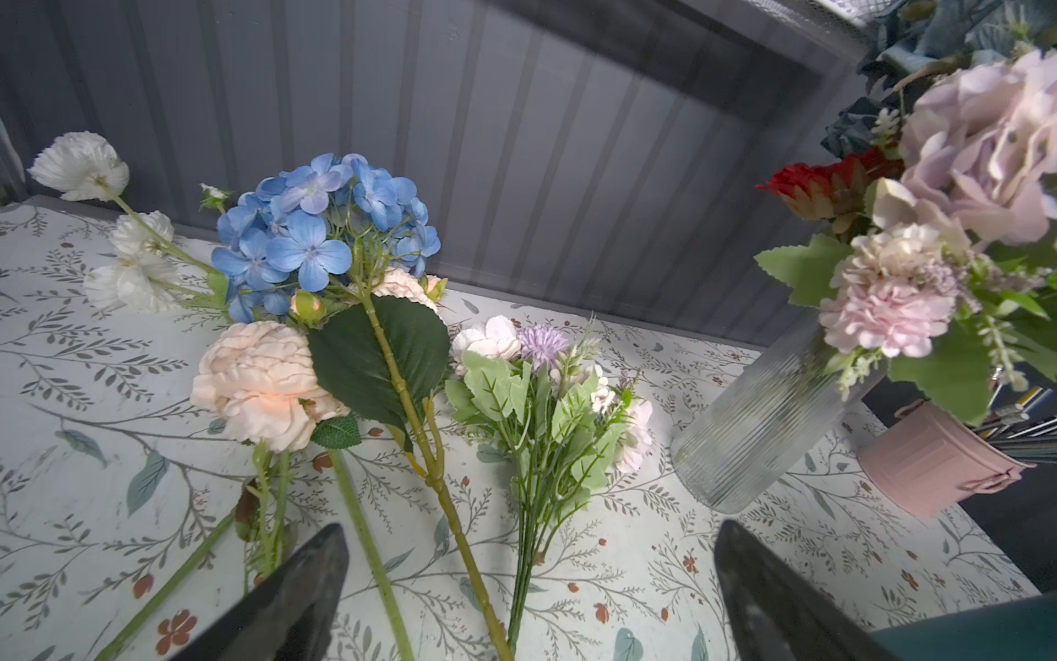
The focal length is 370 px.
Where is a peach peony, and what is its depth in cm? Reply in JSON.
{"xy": [255, 382], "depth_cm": 21.5}
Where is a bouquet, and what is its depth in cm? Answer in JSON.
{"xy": [530, 391], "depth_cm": 30.1}
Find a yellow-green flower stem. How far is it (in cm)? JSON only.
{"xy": [376, 565], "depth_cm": 23.6}
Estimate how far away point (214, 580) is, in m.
0.21
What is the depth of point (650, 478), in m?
0.36
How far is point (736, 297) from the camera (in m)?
0.59
